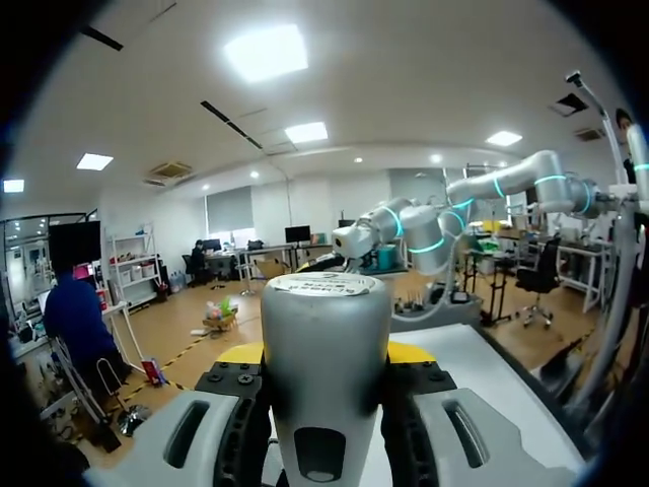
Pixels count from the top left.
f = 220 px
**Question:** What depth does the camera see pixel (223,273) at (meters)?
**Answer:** 5.049 m

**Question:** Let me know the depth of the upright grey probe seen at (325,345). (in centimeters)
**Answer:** 6.6 cm

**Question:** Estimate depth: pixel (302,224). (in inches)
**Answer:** 202.4 in

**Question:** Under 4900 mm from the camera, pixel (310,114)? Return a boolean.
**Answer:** true

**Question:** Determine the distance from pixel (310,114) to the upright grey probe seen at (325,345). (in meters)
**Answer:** 2.998 m

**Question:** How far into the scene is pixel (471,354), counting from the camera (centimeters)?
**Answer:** 43.1 cm

